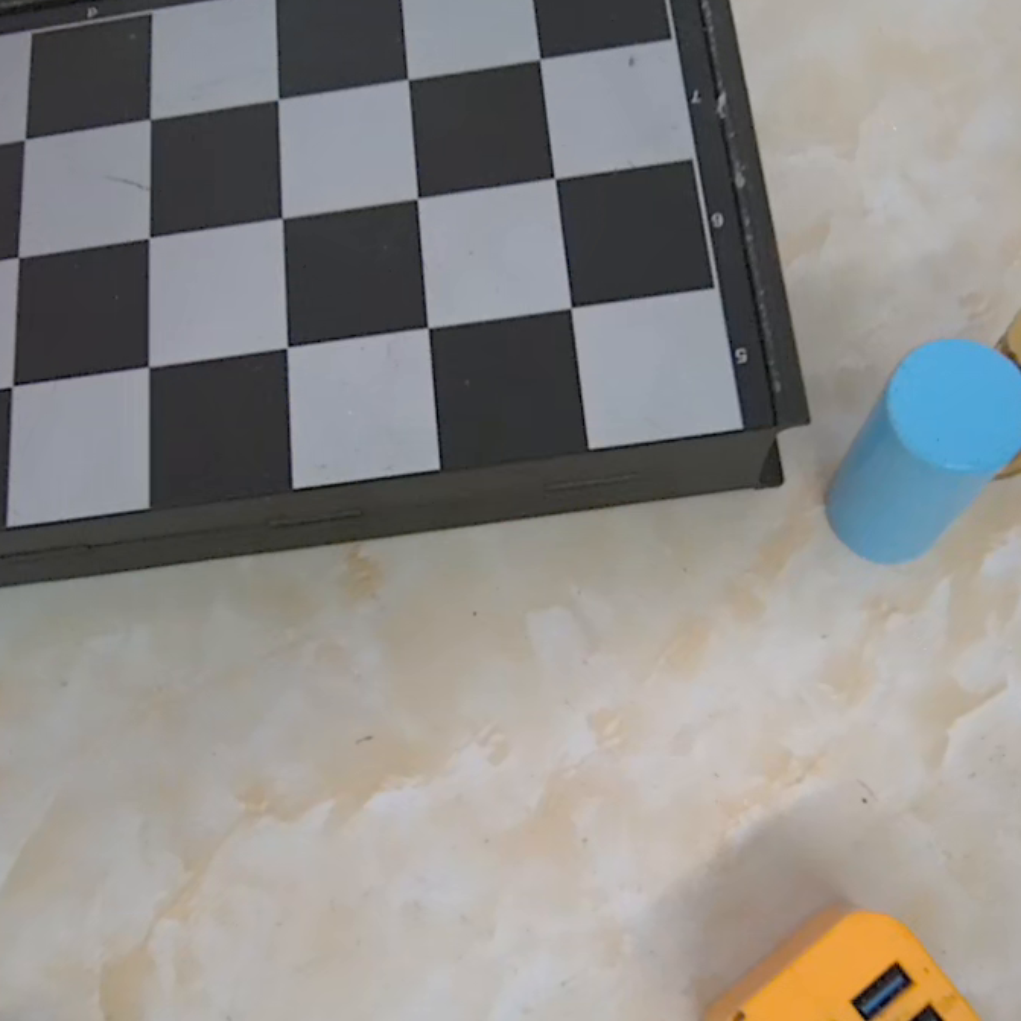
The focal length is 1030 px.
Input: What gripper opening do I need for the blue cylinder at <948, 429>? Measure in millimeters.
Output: ~27 mm
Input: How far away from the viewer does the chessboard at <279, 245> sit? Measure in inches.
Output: ~10.4 in
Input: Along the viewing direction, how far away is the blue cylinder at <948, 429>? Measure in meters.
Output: ~0.212 m
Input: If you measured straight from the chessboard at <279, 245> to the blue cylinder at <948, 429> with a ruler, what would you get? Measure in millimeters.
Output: ~167 mm
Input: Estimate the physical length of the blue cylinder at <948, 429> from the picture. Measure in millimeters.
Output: ~57 mm
